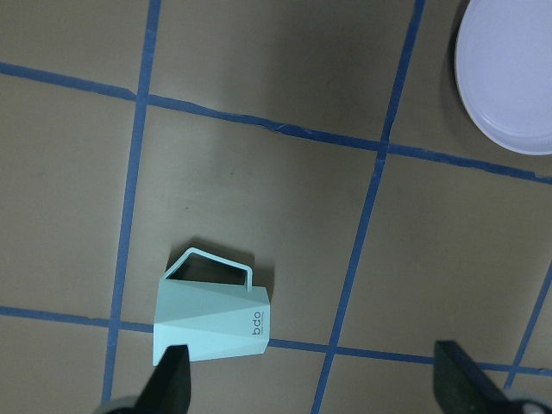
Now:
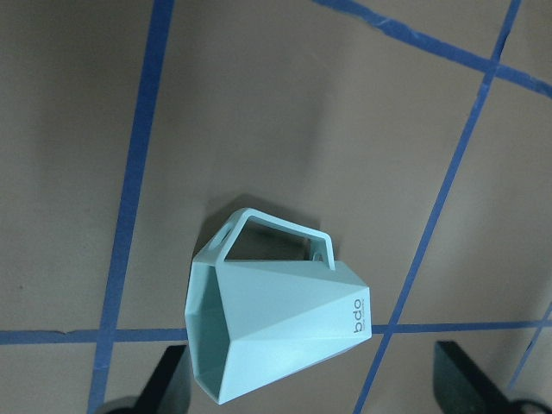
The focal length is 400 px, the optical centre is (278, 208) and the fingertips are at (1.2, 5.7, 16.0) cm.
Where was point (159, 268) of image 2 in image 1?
[143, 283]
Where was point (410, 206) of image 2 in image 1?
[330, 250]
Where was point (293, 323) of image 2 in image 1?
[200, 320]
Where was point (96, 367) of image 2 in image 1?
[108, 344]
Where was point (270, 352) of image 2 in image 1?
[184, 336]
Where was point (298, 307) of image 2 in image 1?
[207, 311]
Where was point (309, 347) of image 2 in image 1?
[214, 338]
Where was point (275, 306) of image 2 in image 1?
[191, 308]
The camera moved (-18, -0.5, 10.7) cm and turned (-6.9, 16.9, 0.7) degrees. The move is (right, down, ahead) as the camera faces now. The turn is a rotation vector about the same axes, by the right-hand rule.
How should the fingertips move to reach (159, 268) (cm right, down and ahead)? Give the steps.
Same point in image 1: (143, 283)
Lens distortion: small
Without the rotation = (143, 283) rotated by (6.9, -16.9, -0.7) degrees = (-3, 244)
Parallax in x = -3 − 159 = -162 px
Pixels from centre = -3 − 278 = -281 px
Depth = (focal length × move right − pixels from centre × move ahead) ÷ parallax = (400 × (-18) − (-281) × 10.7) ÷ (-162) = (-7200 − (-3006.7)) ÷ (-162) = -4193.3 ÷ (-162) = 25.9 cm
Right of the camera = (x − centre x) × depth ÷ focal length = (159 − 278) × 25.9 ÷ 400 = -7.7 cm
Down from the camera = (y − centre y) × depth ÷ focal length = (268 − 208) × 25.9 ÷ 400 = 3.9 cm
Offset = (right, down, depth) − fingertips = (-7.7, 3.9, 25.9) − (1.2, 5.7, 16.0) = (-8.9, -1.8, 9.9) cm
Between the fingers? no
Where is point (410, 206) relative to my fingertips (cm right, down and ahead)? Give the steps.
Same point in image 1: (330, 250)
Lens distortion: small
Without the rotation = (330, 250) rotated by (6.9, -16.9, -0.7) degrees = (211, 202)
Parallax in x = 211 − 410 = -199 px
Pixels from centre = 211 − 278 = -67 px
Depth = (focal length × move right − pixels from centre × move ahead) ÷ parallax = (400 × (-18) − (-67) × 10.7) ÷ (-199) = (-7200 − (-716.9)) ÷ (-199) = -6483.1 ÷ (-199) = 32.6 cm
Right of the camera = (x − centre x) × depth ÷ focal length = (410 − 278) × 32.6 ÷ 400 = 10.8 cm
Down from the camera = (y − centre y) × depth ÷ focal length = (206 − 208) × 32.6 ÷ 400 = -0.2 cm
Offset = (right, down, depth) − fingertips = (10.8, -0.2, 32.6) − (1.2, 5.7, 16.0) = (9.6, -5.9, 16.6) cm
Between the fingers? no
